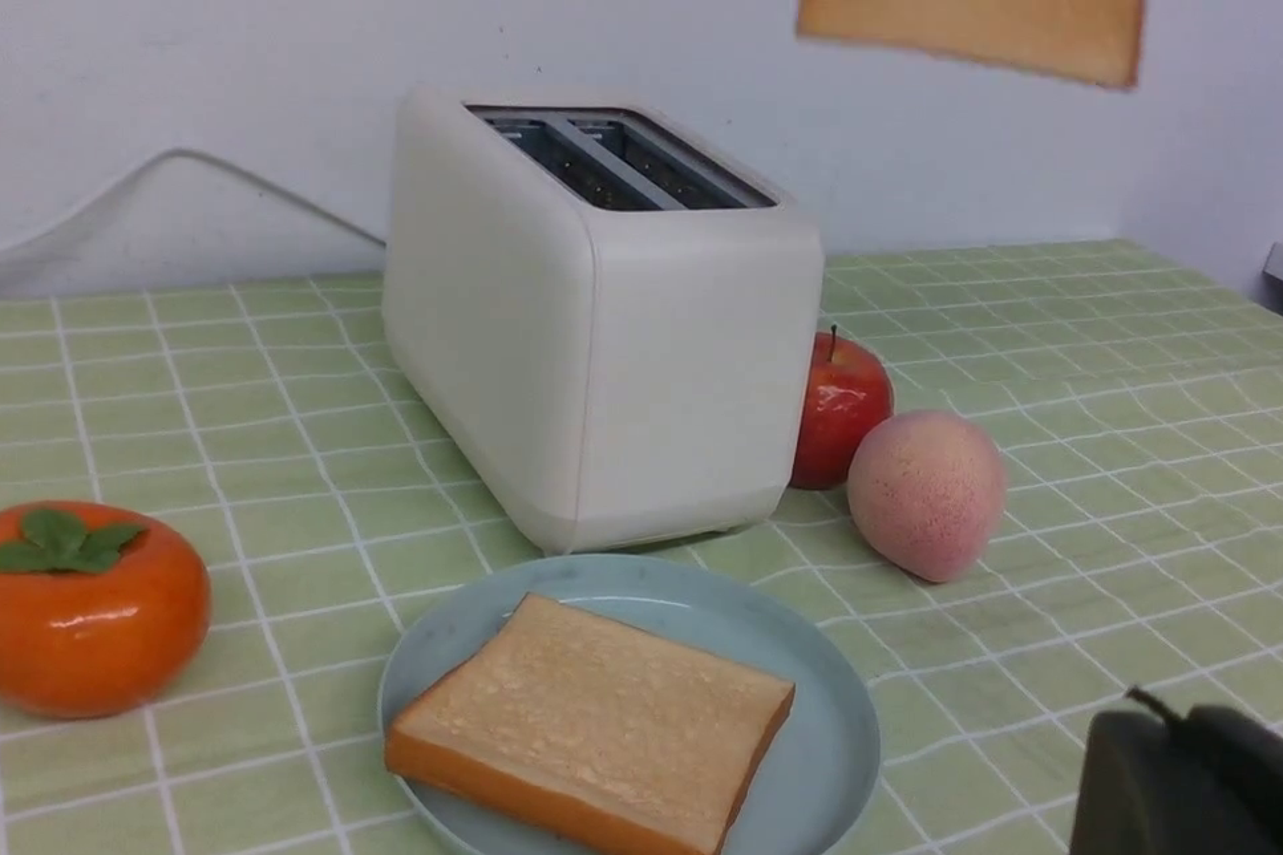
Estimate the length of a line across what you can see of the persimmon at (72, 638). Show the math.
Physical size ≈ 7.7 cm
Opposite edges: (72, 501), (72, 718)
Apparent size = 718 − 501 = 217 px
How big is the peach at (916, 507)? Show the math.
Physical size ≈ 7.5 cm
Opposite edges: (890, 561), (961, 418)
Apparent size = √((961 − 890)² + (561 − 418)²) = 160 px
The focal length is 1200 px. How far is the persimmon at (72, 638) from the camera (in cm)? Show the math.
Depth = focal length × physical size / apparent size = 1200 × 7.7 / 217 = 42.6 cm
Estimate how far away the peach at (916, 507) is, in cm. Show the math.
Depth = focal length × physical size / apparent size = 1200 × 7.5 / 160 = 56.2 cm
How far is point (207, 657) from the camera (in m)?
0.452
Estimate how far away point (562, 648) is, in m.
0.439
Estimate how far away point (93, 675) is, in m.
0.392
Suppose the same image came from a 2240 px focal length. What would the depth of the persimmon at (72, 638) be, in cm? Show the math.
Depth = focal length × physical size / apparent size = 2240 × 7.7 / 217 = 79.5 cm
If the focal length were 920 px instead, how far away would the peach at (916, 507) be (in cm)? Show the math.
Depth = focal length × physical size / apparent size = 920 × 7.5 / 160 = 43.1 cm
